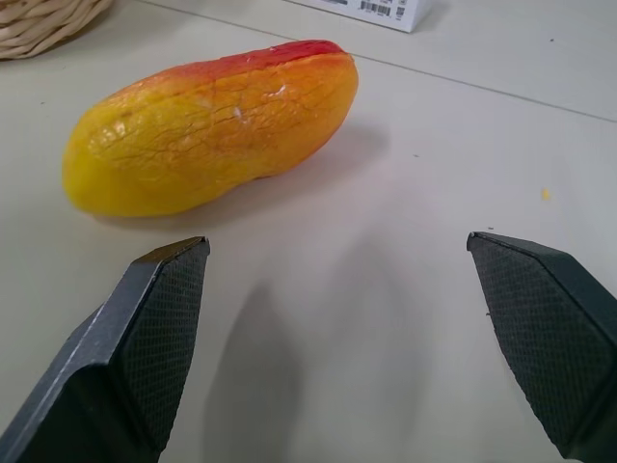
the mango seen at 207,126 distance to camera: 11.8 centimeters.
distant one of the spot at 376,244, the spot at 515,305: The spot at 376,244.
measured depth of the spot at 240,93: 12.1 centimeters.
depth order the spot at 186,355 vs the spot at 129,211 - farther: The spot at 129,211.
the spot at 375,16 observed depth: 25.6 centimeters.
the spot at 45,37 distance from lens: 19.8 centimeters.
